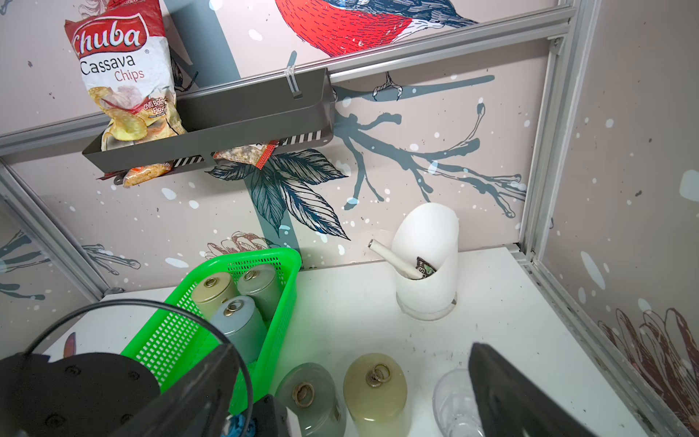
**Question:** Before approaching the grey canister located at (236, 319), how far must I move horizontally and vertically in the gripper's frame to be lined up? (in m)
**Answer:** To center the grey canister located at (236, 319) on the tool axis, the gripper moves 0.199 m to the left and 0.249 m down.

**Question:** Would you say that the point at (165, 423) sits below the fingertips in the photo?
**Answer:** Yes.

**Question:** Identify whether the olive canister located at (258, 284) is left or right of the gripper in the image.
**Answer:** Left, judging by the image.

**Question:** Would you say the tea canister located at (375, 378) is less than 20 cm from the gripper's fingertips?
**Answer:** No.

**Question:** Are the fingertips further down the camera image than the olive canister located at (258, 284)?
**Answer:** Yes.

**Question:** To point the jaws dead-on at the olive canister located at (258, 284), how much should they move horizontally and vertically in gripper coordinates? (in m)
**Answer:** The sideways and vertical offset from the gripper's axis to the olive canister located at (258, 284) is 0.187 m to the left and 0.245 m down.

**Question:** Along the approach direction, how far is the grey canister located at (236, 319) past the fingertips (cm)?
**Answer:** Around 24.0 cm to go.

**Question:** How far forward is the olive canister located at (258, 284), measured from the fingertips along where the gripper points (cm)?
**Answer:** The olive canister located at (258, 284) is 31.8 cm ahead.

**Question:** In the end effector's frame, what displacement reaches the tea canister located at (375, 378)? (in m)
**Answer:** The hand-frame displacement from the fingertips to the tea canister located at (375, 378) is 0.028 m to the right, 0.211 m down and 0.123 m forward.

